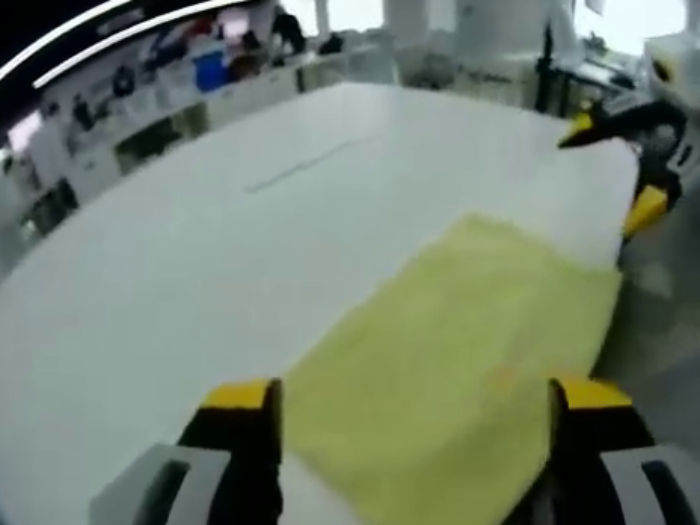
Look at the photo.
Judging from the image, how far is the spot at pixel <454, 20> from the spot at pixel <438, 41>? Measure in m. -> 0.89 metres
Of the two, the spot at pixel <454, 20> and the spot at pixel <338, 65>, which one is farther back? -> the spot at pixel <454, 20>
Estimate depth: the spot at pixel <183, 20>. Measure in m. -> 3.61 metres
Please give distance of the spot at pixel <183, 20> from the spot at pixel <386, 2>. Measure in m. -> 3.34 metres
Along the viewing direction, how far away is the spot at pixel <386, 2>? Measure in m. -> 3.38 metres
What's the z-distance of the spot at pixel <438, 41> from the camera? Measure in m. -> 2.99 metres
